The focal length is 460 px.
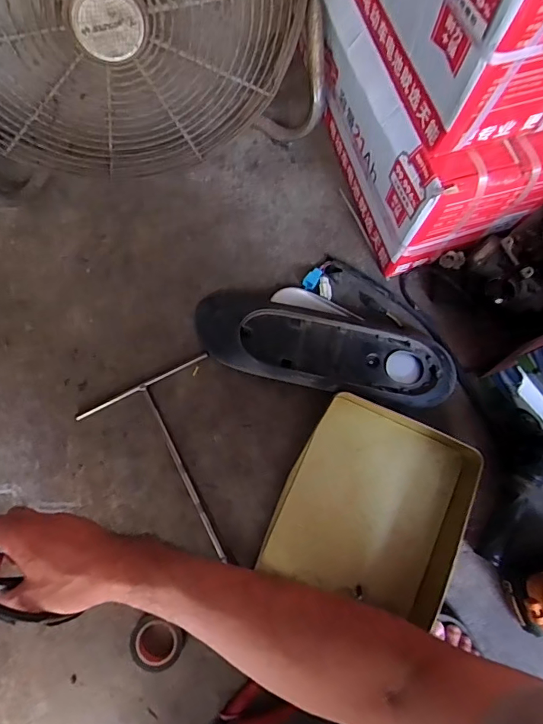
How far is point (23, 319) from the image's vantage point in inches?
26.44

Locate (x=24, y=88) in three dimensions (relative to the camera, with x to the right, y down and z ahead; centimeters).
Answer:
(-26.9, -29.8, 50.4)

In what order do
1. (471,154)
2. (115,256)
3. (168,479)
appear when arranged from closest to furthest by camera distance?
1. (471,154)
2. (168,479)
3. (115,256)

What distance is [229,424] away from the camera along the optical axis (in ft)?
2.119

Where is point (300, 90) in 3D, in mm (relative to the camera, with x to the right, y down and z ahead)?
(47, -443, 756)

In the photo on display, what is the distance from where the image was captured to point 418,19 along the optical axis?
1.532ft

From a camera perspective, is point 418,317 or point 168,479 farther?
point 418,317

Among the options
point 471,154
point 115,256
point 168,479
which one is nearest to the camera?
point 471,154

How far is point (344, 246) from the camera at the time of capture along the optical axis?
0.728 m

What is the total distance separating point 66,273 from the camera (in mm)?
692

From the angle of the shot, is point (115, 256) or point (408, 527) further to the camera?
point (115, 256)

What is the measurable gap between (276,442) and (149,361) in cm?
21.6

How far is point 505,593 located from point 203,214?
69.1 centimetres

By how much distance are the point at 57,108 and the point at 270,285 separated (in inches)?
13.46

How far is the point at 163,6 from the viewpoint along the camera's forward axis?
46.6cm

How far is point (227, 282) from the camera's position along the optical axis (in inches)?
27.37

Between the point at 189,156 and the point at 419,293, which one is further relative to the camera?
the point at 419,293

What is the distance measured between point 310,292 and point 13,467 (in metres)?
0.477

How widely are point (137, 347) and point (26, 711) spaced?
0.470 metres

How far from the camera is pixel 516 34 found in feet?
1.239

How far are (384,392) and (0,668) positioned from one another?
597 millimetres

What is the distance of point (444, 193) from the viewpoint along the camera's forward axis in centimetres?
51.9

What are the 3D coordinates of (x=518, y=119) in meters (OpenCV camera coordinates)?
(0.271, -0.266, 0.508)
